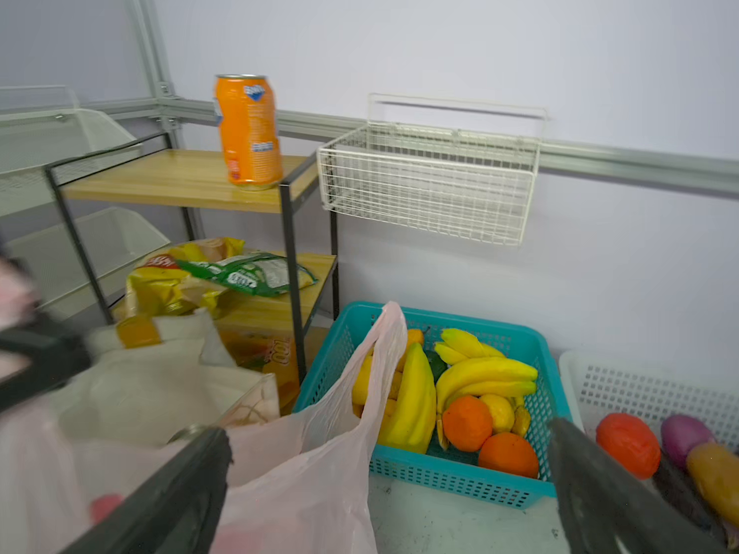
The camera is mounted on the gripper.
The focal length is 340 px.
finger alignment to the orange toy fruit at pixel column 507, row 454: 15.9 cm to the right and 31.7 cm down
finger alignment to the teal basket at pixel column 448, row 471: 7.4 cm to the right and 28.6 cm down
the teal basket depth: 37.2 cm
